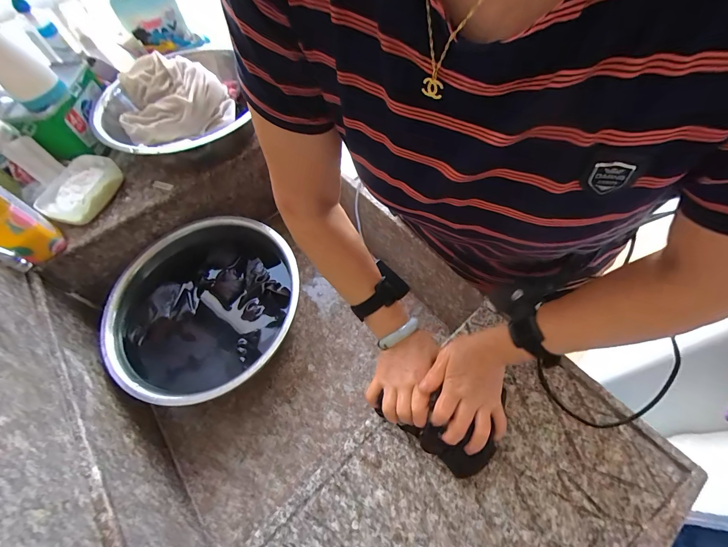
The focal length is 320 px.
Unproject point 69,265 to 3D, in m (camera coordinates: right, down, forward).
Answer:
(-0.564, -0.016, 0.617)

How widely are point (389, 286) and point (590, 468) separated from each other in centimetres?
33.8

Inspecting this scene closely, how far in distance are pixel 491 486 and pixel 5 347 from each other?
66.2 cm

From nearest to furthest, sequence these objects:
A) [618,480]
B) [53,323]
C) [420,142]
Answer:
1. [420,142]
2. [618,480]
3. [53,323]

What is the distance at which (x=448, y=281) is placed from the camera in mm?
562

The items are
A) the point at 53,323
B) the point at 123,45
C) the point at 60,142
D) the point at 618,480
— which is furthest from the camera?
the point at 123,45

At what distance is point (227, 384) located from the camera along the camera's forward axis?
0.537 m

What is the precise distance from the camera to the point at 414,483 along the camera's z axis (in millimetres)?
431

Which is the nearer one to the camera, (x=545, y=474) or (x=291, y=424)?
(x=545, y=474)

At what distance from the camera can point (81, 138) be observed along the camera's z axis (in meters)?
0.658

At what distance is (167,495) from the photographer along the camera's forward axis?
1.677 ft

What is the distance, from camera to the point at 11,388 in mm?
389

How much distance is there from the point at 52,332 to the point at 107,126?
1.370 feet

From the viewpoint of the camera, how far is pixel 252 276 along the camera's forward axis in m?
0.658

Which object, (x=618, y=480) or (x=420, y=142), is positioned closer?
(x=420, y=142)

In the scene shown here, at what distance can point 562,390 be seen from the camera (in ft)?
1.427

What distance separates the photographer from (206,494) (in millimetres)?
561

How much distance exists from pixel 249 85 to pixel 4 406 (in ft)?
1.484

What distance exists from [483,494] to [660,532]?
18.2 centimetres

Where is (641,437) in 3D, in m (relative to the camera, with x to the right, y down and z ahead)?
(0.346, 0.205, 0.398)

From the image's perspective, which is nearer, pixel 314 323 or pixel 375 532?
pixel 375 532

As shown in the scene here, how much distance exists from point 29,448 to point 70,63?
2.496ft

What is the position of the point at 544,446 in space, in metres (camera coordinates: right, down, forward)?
(0.235, 0.226, 0.416)
